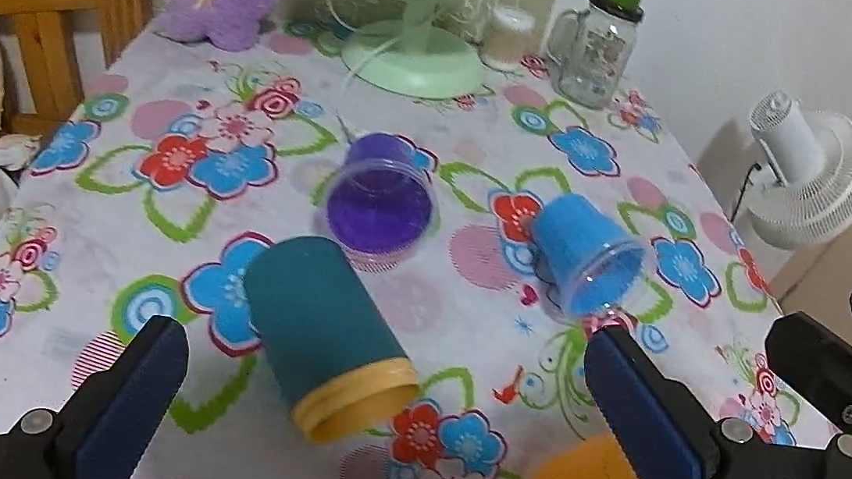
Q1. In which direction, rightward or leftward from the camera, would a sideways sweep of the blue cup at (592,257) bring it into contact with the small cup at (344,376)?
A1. leftward

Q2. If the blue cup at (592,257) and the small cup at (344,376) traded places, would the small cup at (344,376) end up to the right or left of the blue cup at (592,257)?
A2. right

